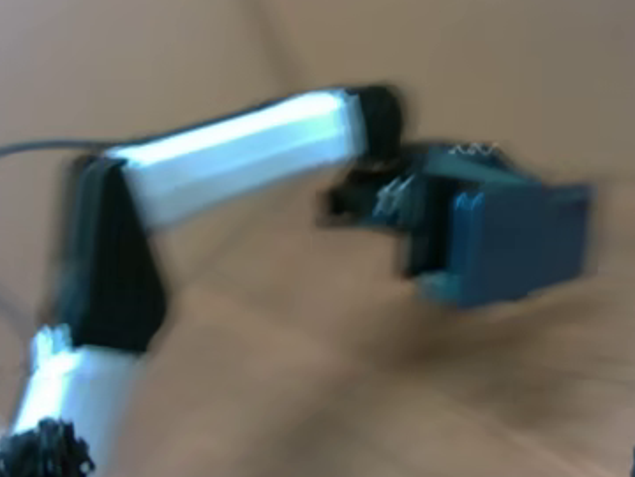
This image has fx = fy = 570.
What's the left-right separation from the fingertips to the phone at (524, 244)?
Right by 10.2 cm

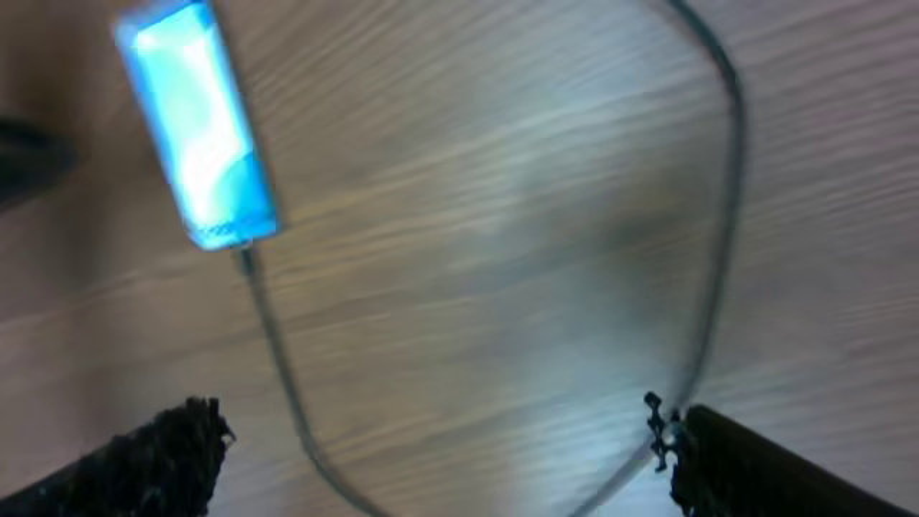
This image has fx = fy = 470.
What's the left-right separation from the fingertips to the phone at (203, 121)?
Left by 17.1 cm

